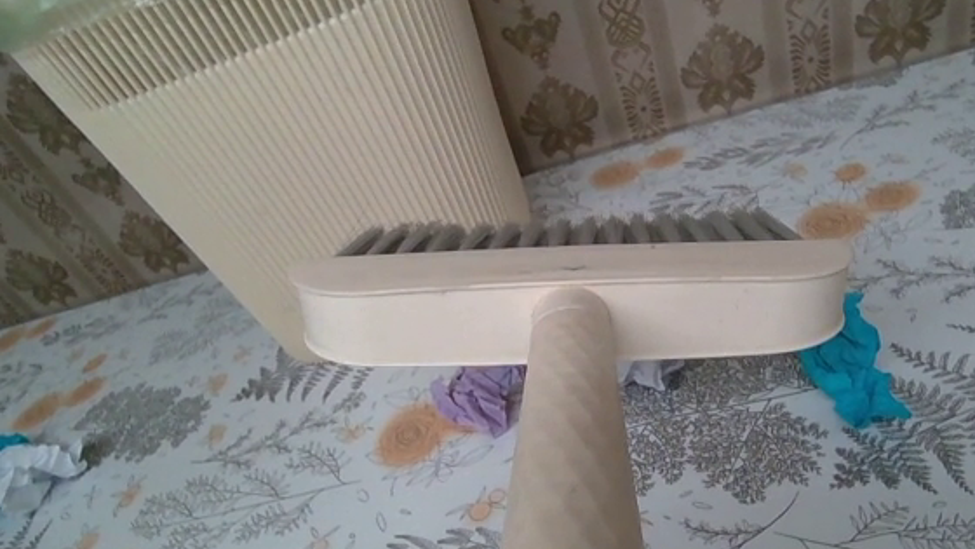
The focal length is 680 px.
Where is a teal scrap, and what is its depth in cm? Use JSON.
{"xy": [853, 370], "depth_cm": 30.9}
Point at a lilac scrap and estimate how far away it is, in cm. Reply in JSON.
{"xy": [474, 398], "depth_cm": 37.2}
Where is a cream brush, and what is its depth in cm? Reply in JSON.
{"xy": [575, 300], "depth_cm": 16.5}
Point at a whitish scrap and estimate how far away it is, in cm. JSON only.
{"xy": [26, 466], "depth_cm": 44.0}
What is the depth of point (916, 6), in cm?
53.2
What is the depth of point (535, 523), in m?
0.095
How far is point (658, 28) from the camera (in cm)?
54.1
